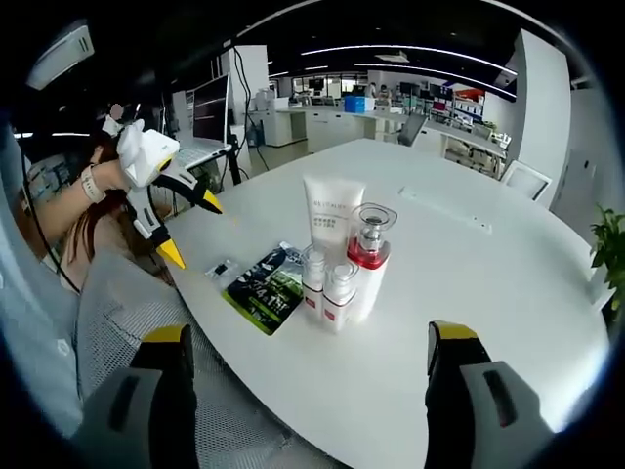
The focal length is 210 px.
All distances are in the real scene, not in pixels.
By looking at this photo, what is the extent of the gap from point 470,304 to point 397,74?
20.169 ft

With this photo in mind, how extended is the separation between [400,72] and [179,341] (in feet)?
20.797

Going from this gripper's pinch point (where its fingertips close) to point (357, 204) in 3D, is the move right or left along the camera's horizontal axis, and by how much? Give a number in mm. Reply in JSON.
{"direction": "right", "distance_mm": 33}

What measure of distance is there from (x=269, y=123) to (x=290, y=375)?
385.0 centimetres

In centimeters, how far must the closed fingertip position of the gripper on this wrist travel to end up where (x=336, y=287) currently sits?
6.3

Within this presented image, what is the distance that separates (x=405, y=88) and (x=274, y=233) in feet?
18.146

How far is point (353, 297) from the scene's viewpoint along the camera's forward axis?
8.11 inches

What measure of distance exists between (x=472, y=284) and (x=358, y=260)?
0.272 metres

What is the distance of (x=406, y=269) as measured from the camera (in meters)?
0.328

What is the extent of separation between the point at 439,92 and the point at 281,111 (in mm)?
3549

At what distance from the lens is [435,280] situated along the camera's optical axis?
0.985 ft

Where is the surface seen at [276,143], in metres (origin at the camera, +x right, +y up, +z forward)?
(-0.604, 1.634, 3.422)

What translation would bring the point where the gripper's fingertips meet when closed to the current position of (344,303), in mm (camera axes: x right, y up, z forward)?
(23, -15, 71)

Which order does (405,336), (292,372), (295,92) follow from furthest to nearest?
(295,92) → (405,336) → (292,372)

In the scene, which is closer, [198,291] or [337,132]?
[198,291]

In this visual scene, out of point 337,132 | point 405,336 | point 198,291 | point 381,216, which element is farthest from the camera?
point 337,132

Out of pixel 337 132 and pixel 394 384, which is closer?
pixel 394 384

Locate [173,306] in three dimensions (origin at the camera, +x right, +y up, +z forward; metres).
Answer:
(-0.226, -0.119, 0.269)

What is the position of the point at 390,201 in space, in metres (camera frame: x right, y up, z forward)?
(0.210, 0.085, 0.510)

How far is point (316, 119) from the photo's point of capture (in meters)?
2.746

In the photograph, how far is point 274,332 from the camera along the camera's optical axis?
0.252 metres

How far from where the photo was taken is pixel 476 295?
0.856 ft

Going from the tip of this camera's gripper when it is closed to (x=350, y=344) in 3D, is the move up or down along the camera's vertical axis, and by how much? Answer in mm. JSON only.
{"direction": "down", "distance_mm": 87}

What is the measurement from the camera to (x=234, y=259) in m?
0.368

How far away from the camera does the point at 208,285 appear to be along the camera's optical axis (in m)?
0.318

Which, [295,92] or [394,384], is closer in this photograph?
[394,384]

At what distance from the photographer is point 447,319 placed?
239mm
